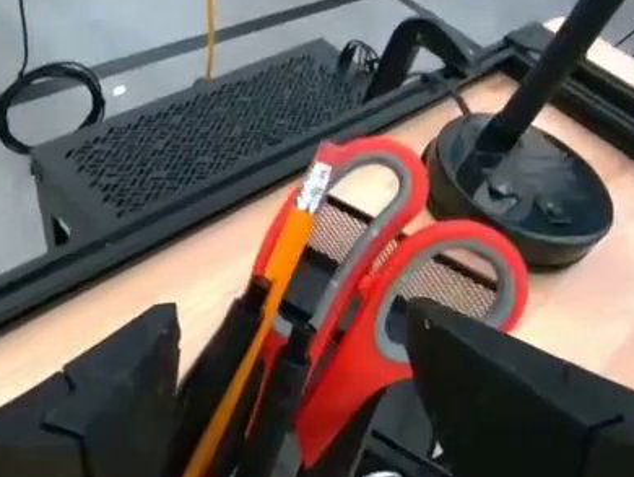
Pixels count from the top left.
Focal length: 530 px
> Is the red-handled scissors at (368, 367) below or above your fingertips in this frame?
below
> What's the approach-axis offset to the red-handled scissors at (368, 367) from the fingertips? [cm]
2.1 centimetres
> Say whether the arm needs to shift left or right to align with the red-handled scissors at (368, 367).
right
